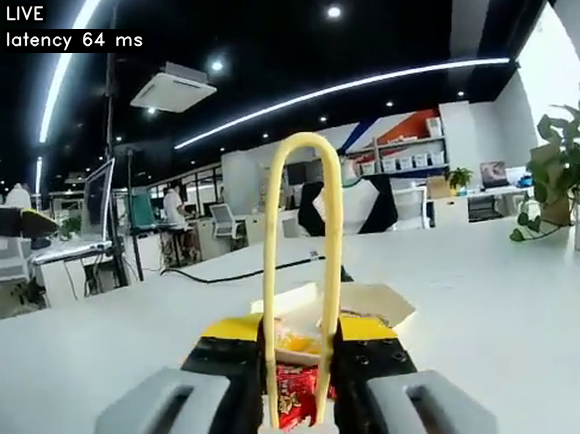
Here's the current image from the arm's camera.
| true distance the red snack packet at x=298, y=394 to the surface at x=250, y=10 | 2.9 m |
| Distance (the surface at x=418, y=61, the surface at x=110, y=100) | 4.0 m |
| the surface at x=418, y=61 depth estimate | 3.0 m |
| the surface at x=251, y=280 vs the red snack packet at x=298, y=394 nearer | the red snack packet at x=298, y=394 |
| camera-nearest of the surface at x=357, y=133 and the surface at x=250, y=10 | the surface at x=250, y=10 |
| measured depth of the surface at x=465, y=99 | 3.6 m |
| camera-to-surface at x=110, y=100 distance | 0.7 m |
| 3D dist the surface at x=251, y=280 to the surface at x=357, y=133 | 5.1 m |
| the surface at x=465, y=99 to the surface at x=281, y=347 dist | 5.4 m |
